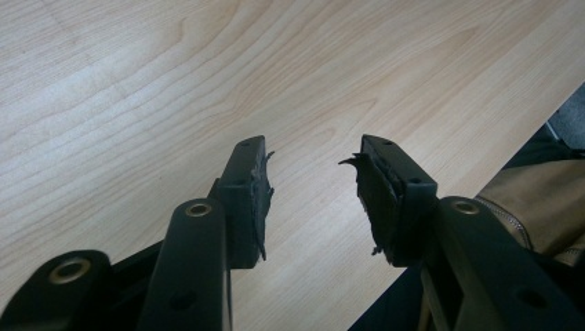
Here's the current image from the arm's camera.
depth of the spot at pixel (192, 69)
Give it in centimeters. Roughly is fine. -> 22 centimeters
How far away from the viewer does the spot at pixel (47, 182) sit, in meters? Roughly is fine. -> 0.18 meters
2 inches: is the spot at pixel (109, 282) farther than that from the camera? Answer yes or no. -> yes
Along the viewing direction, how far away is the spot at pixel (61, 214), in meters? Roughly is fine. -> 0.18 meters
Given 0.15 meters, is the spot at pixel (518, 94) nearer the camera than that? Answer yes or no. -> no
